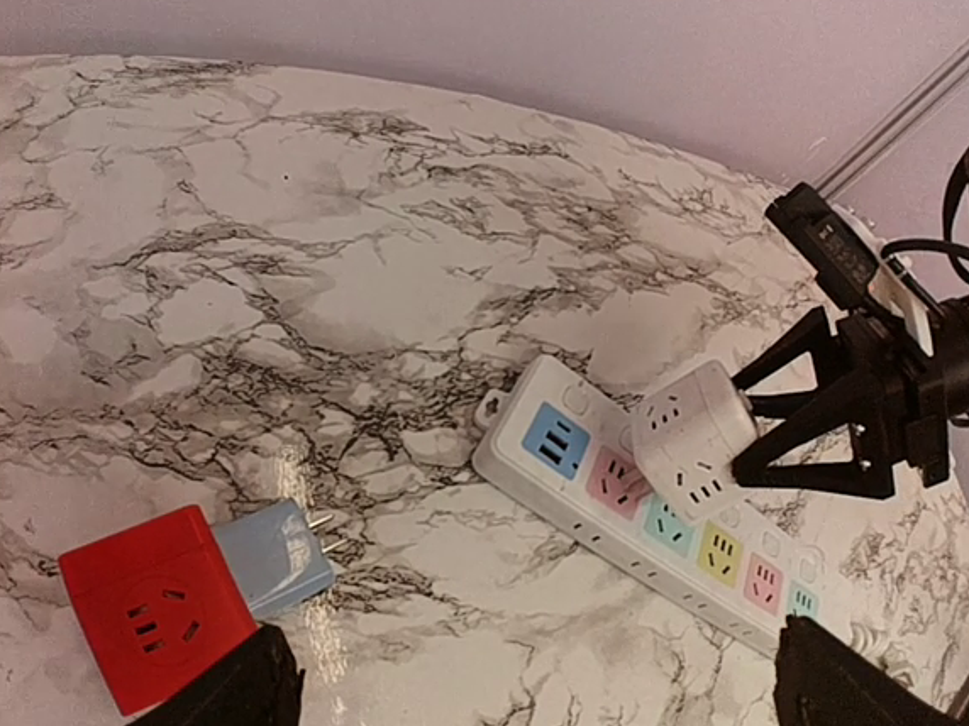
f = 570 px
how far till the fingertips are even with the power strip at (556, 451)
A: 0.397 m
B: 0.192 m
C: 0.821 m
D: 0.092 m
B: 0.192 m
Is the white plug at (692, 429) left or right of the robot hand?
A: right
B: left
A: right
Estimate the distance between the camera and the white plug at (692, 429).
A: 1.030 m
B: 0.259 m
C: 0.516 m
D: 0.130 m
B: 0.259 m
Left/right offset of the power strip at (556, 451) with respect to the end effector? [m]
right: 0.012 m
